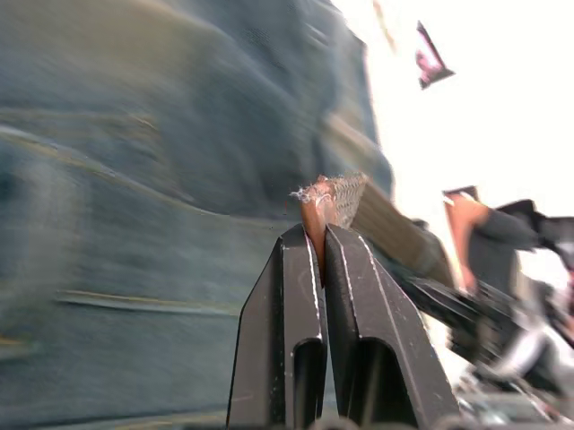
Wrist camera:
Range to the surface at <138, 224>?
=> 134 millimetres.
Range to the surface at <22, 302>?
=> 101 millimetres.
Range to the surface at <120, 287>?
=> 125 millimetres.
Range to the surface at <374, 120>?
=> 399 millimetres.
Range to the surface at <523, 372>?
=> 258 millimetres.
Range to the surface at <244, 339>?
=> 62 millimetres.
